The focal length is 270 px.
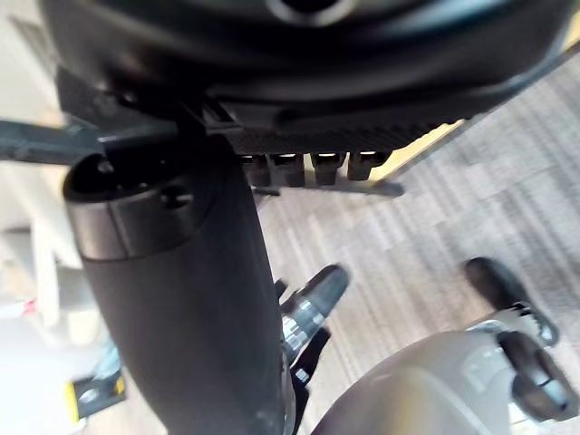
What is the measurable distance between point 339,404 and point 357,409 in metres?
0.02

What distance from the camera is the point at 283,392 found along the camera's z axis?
88mm

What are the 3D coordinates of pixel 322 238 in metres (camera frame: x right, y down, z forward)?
(0.080, 0.053, 0.828)

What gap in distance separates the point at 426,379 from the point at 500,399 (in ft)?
0.20

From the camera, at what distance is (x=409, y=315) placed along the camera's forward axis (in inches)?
25.92

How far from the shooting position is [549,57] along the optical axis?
0.05 meters

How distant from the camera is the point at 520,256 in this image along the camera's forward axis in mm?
517

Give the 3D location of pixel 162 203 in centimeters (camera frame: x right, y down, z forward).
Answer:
(-2.3, -0.3, 4.6)

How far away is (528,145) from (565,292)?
27.1 cm

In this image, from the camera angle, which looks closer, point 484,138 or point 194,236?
point 194,236

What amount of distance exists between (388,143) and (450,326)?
0.67 m

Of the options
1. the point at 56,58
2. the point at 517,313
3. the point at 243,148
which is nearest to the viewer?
the point at 56,58

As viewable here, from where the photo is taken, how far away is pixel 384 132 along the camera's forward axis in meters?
0.06

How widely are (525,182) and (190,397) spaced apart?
64.5cm

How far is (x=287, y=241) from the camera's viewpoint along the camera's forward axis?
935 mm

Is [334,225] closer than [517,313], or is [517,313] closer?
[517,313]

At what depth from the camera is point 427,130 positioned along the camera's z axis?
60 mm

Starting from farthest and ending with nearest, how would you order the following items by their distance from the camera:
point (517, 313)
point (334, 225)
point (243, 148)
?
1. point (334, 225)
2. point (517, 313)
3. point (243, 148)

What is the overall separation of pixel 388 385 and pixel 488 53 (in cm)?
18.3

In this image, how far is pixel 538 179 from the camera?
0.49m

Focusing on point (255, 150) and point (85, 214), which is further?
point (255, 150)

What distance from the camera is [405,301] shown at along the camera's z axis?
2.173 feet

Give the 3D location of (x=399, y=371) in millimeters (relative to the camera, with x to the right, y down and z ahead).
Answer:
(67, 97, 178)
